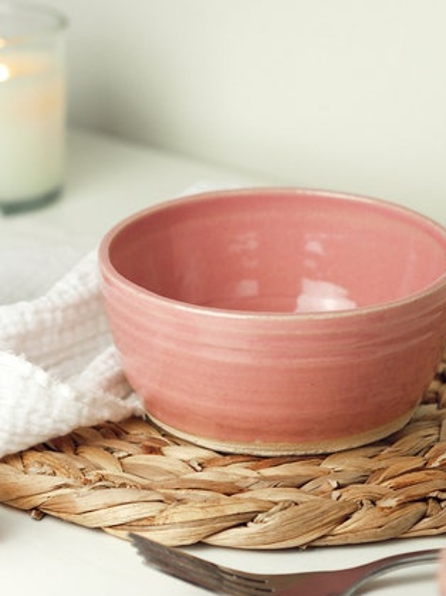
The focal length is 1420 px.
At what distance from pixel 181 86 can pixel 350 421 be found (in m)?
0.52

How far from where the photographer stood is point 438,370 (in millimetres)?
673

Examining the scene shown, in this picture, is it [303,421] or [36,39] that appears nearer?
[303,421]

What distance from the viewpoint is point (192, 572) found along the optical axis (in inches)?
20.1

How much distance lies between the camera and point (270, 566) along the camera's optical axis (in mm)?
558

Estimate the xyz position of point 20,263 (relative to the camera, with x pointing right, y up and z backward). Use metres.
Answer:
(-0.11, 0.02, -0.77)

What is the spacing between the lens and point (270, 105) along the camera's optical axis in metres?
1.01

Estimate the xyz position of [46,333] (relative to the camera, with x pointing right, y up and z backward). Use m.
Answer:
(-0.08, -0.02, -0.67)

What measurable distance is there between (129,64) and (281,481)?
583 mm

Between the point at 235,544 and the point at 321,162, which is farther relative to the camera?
the point at 321,162

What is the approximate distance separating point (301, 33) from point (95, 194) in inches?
7.2

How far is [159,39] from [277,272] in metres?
0.41

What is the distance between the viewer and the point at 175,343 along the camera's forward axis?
1.89 ft

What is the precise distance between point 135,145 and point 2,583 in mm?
605

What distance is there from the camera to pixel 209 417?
595 millimetres

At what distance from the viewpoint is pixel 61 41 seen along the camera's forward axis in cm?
97

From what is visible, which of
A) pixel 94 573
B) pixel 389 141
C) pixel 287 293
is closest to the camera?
pixel 94 573

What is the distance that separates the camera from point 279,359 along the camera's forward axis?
566mm

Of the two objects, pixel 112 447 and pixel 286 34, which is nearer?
pixel 112 447

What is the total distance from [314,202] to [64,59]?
13.7 inches

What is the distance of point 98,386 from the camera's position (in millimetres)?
644

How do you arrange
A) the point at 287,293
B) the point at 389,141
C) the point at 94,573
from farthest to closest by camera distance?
the point at 389,141
the point at 287,293
the point at 94,573

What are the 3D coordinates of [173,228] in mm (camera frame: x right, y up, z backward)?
(-24, 34, -687)
